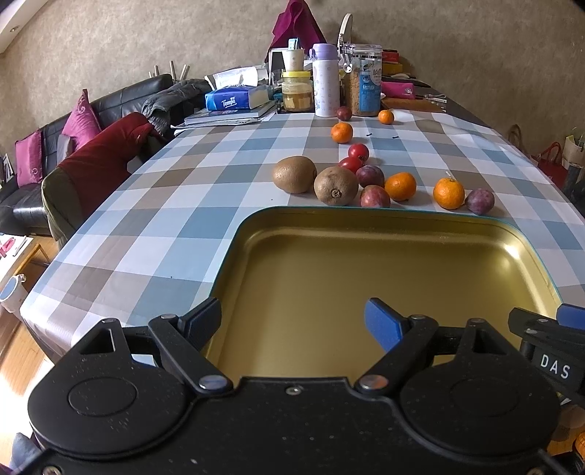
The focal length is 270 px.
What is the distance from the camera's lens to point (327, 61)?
53.5cm

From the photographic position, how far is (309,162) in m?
0.343

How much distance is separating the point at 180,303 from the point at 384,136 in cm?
47.9

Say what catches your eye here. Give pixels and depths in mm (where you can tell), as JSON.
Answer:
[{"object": "gold tray", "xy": [366, 292]}, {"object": "tissue pack", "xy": [236, 98], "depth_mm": 666}]

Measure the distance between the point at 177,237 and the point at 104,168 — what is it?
0.366 m

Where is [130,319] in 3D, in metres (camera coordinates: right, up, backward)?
(-0.159, -0.078, -0.220)

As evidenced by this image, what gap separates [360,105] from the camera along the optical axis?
598 mm

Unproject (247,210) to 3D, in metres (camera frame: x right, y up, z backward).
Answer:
(-0.060, 0.035, -0.340)

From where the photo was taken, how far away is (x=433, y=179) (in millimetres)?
369

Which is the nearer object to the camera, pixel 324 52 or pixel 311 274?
pixel 311 274

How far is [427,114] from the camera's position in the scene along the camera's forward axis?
1.965 ft

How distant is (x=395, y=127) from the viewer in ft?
1.816

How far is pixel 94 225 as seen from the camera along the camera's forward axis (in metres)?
0.354

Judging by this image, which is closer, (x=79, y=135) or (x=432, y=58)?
(x=432, y=58)

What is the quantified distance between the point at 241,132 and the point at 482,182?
0.508 meters

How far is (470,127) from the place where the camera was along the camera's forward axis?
565 millimetres

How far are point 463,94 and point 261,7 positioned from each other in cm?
142.2
